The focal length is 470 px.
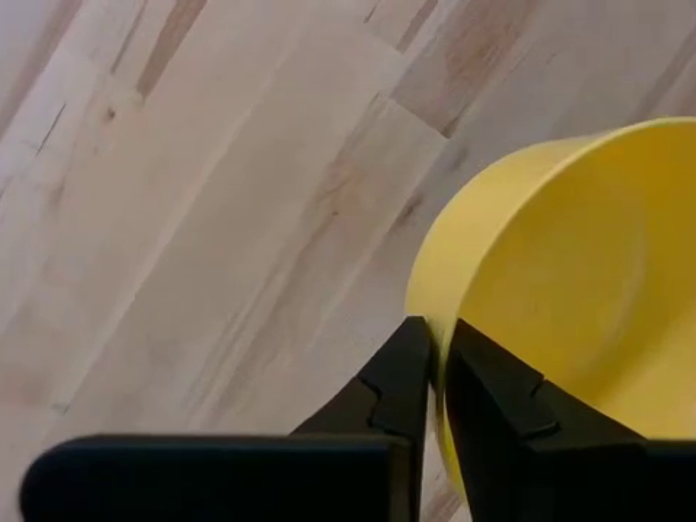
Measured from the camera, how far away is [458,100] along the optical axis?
24.3cm

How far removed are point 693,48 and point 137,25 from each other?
29.2 cm

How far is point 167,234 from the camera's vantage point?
9.70 inches

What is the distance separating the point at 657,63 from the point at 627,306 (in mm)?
174

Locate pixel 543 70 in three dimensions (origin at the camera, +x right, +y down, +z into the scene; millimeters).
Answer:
(104, -102, 242)

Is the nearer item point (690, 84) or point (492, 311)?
point (492, 311)

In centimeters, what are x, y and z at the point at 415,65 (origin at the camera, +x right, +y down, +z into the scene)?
(3.5, -10.0, 23.9)

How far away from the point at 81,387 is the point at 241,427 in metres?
0.08

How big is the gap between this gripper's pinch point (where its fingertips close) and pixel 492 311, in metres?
0.04

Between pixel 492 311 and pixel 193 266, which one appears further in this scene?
pixel 193 266

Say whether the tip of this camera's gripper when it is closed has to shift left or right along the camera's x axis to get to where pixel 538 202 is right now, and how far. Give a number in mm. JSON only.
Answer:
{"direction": "right", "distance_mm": 35}

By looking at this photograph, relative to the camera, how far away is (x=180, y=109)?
0.781 ft

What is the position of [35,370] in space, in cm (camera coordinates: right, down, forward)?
(-15.9, 5.6, 25.4)

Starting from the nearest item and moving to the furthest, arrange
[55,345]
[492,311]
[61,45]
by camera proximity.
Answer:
1. [492,311]
2. [61,45]
3. [55,345]

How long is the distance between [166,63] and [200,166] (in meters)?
0.05

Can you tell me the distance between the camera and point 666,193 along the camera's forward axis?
0.441ft

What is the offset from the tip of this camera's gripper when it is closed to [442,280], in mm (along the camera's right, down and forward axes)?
(0, -16, -5)

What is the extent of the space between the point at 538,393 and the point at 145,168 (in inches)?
8.88

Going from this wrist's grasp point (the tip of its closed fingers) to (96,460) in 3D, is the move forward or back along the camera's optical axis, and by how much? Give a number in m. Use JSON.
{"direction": "back", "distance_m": 0.071}

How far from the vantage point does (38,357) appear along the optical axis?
252 mm

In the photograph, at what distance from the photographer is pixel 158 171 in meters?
0.24

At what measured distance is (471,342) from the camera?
87 millimetres

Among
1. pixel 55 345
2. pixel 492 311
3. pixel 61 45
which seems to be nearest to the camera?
pixel 492 311

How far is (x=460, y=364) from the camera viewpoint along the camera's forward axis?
0.08 metres

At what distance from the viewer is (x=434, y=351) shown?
3.74 inches

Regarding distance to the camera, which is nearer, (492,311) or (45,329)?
(492,311)

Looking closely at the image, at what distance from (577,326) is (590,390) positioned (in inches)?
0.92
